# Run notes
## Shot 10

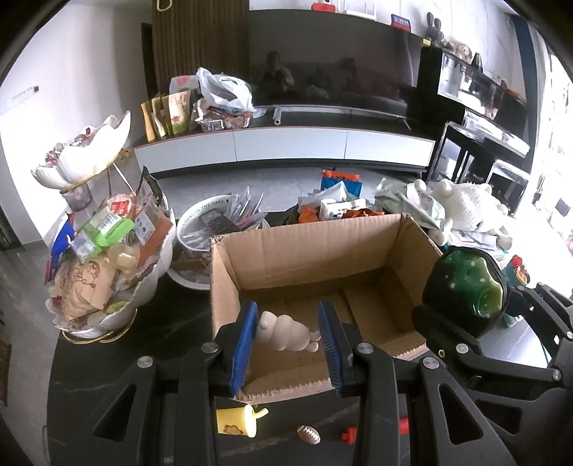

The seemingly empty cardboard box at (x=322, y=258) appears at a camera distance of 24.6 cm.
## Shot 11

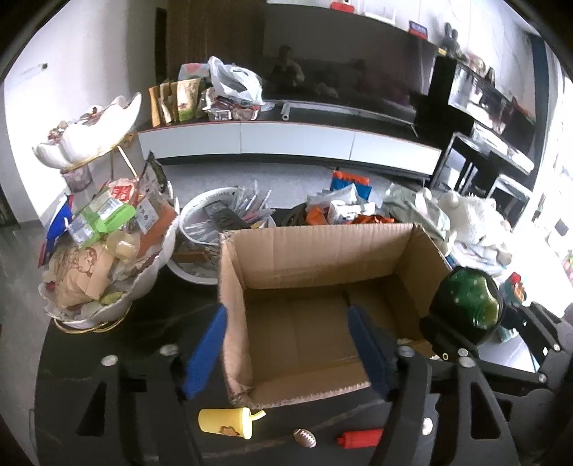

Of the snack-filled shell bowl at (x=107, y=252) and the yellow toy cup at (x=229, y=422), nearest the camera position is the yellow toy cup.
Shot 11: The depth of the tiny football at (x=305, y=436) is 18.5 cm.
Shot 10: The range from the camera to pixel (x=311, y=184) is 132.2 cm.
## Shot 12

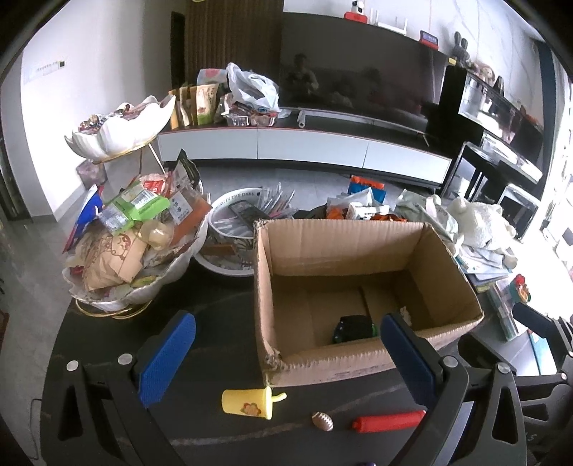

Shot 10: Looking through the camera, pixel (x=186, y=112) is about 105.3 cm away.
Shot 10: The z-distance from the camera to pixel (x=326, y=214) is 32.5 cm.
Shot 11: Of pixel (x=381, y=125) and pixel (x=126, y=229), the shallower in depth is pixel (x=126, y=229).
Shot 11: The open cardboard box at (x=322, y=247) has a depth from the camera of 22.5 cm.
